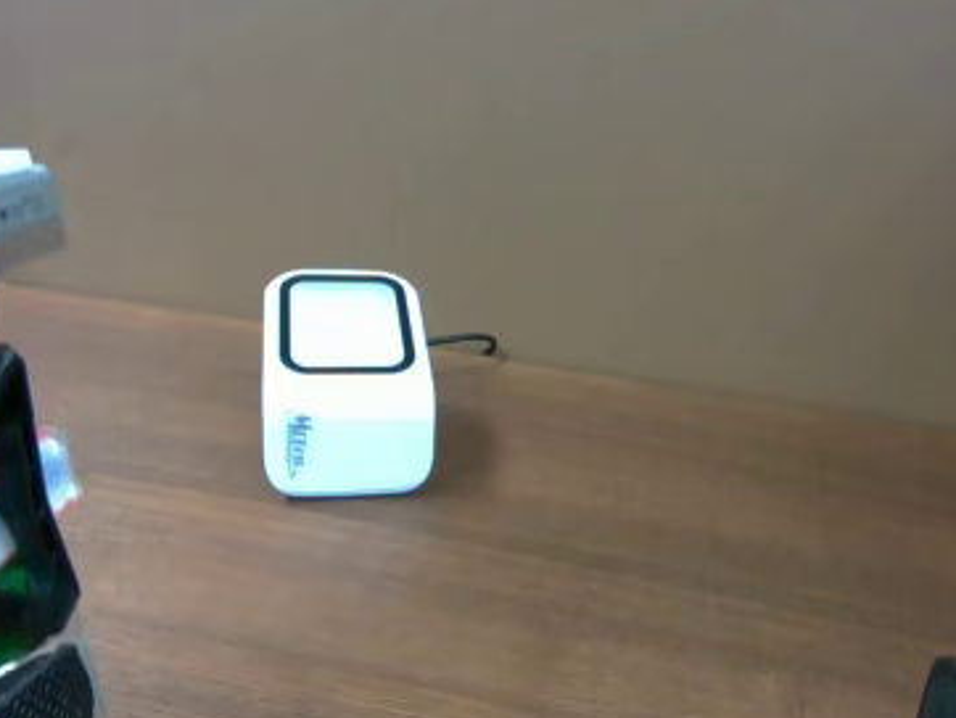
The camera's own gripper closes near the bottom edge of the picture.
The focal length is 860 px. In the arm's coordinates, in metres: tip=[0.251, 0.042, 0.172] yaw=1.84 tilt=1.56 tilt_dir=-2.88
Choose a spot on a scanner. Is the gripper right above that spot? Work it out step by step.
Scanner: at (349, 384)
Where the gripper would land: below the image
Offset right in the image ≈ -0.069 m
Offset up in the image ≈ 0.332 m
Image right, in the arm's axes = (cos(yaw), sin(yaw)) = (cos(1.84), sin(1.84)) = (-0.266, 0.964)
Image up, in the arm's axes = (-sin(yaw), cos(yaw)) = (-0.964, -0.266)
Move = offset right · image right + offset up · image up = -0.069 · (-0.266, 0.964) + 0.332 · (-0.964, -0.266) = (-0.302, -0.155) m
Target = tip + move = (0.251, 0.042) + (-0.302, -0.155) = (-0.051, -0.113) m
Length of the move = √((-0.302)² + (-0.155)²) = 0.339 m
Lined up (within 0.02 m)? 0.339 ≥ 0.02, so no
